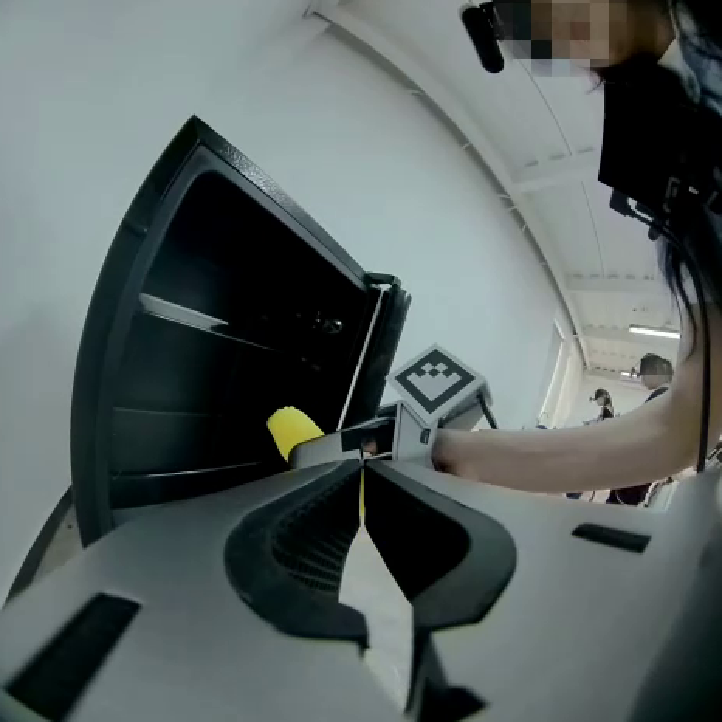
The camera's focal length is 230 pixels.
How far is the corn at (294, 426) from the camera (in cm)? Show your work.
Real size ≈ 4.8 cm
Opposite edges: (275, 442), (308, 416)
Apparent size = √((308 − 275)² + (442 − 416)²) = 42 px
Distance = focal length × real size ÷ apparent size = 230 × 4.8 ÷ 42 = 26.3 cm
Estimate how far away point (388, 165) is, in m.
1.140
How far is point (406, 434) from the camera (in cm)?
17.3
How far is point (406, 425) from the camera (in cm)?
17.9
